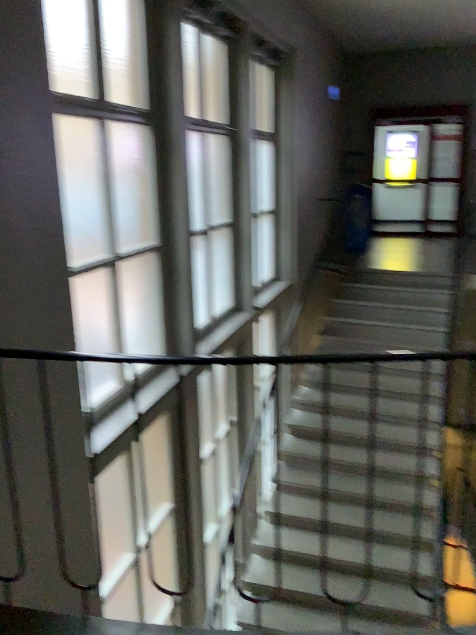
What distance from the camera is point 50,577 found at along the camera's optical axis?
106 inches

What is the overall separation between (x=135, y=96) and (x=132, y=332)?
1662 mm

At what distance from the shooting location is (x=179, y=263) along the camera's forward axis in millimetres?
4242

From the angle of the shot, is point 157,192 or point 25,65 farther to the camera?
point 157,192

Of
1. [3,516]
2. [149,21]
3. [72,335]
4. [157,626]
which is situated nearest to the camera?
[157,626]

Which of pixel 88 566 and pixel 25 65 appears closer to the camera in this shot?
pixel 25 65

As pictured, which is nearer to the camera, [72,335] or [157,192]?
[72,335]

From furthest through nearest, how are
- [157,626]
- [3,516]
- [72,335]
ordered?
[72,335] > [3,516] > [157,626]

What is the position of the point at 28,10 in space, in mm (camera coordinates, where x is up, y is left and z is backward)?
(1221, 835, -2298)

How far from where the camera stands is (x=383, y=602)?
191cm

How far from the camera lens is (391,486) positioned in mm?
1821

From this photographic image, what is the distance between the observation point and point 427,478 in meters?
1.79

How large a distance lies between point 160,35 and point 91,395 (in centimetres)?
240

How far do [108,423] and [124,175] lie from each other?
5.36 ft

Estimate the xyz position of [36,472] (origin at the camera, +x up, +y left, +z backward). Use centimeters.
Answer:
(-67, 87, -253)

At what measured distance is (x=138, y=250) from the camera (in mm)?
4207

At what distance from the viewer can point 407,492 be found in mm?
1816

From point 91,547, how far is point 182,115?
2756 mm

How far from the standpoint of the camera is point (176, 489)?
14.9 ft

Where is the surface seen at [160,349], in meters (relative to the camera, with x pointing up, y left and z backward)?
(-0.24, 0.59, -4.45)

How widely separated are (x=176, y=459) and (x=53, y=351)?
268cm

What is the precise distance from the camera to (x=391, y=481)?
5.96 ft

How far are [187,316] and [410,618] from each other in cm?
280
